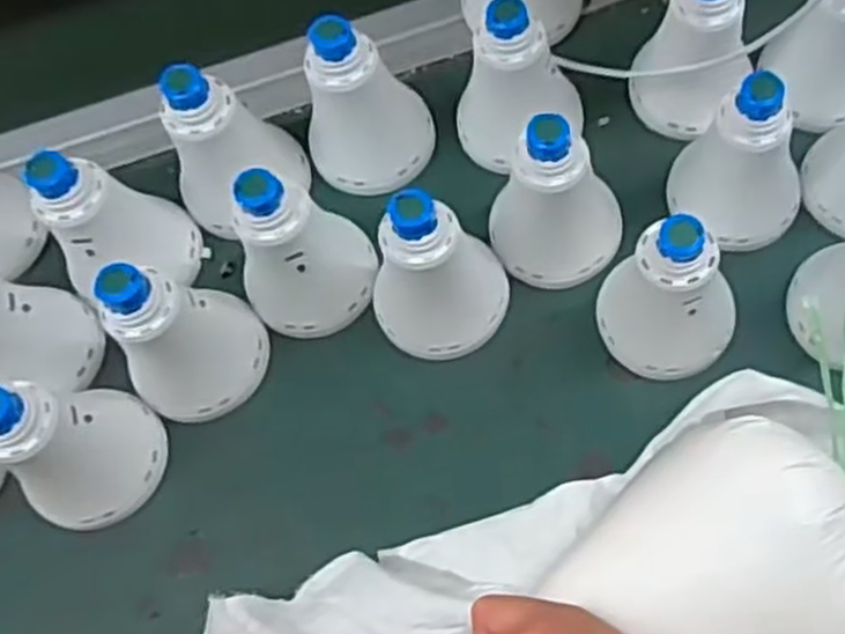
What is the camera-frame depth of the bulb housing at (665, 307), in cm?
39.4
